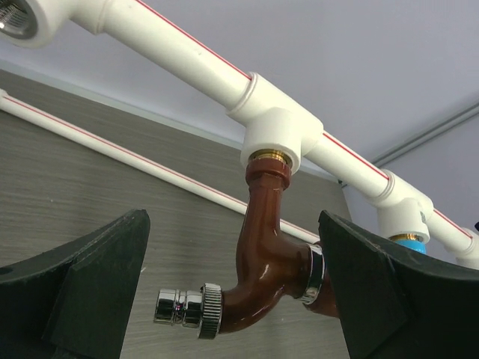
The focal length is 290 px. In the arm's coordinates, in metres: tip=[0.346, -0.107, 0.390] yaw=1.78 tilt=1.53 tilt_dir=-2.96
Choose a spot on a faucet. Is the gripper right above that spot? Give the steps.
Faucet: pixel (277, 267)
Going straight down, the gripper lands at: (76, 332)
Offset right in the picture ≈ 0.029 m
Offset up in the picture ≈ -0.019 m (measured in the arm's xy plane; from this camera angle, the point appears above the landing spot)
Picture right, in the arm's axes = (cos(yaw), sin(yaw)) = (cos(1.78), sin(1.78)) = (-0.208, 0.978)
Picture up, in the arm's axes = (-sin(yaw), cos(yaw)) = (-0.978, -0.208)
Move = offset right * picture right + offset up * picture up = 0.029 * (-0.208, 0.978) + (-0.019) * (-0.978, -0.208) = (0.013, 0.032) m
New position = tip + move = (0.346, -0.107) + (0.013, 0.032) = (0.359, -0.075) m
Distance to move = sqrt(0.013^2 + 0.032^2) = 0.035 m
Lined up (within 0.02 m)? 0.035 >= 0.02, so no
